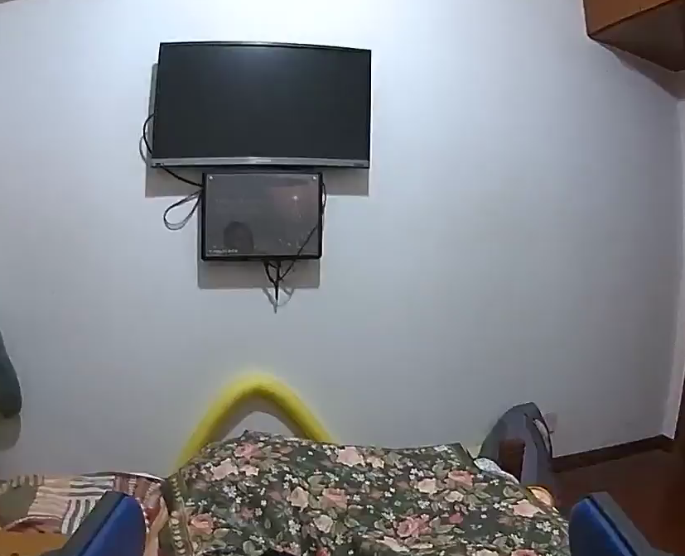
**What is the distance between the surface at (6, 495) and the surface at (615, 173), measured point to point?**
about 256 cm

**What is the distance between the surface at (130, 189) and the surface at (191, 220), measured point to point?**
about 24 cm

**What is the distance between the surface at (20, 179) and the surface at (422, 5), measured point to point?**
about 162 cm

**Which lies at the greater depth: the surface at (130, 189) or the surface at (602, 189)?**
the surface at (602, 189)

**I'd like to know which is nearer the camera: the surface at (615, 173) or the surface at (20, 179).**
the surface at (20, 179)

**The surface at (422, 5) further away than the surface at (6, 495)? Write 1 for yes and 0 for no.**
1

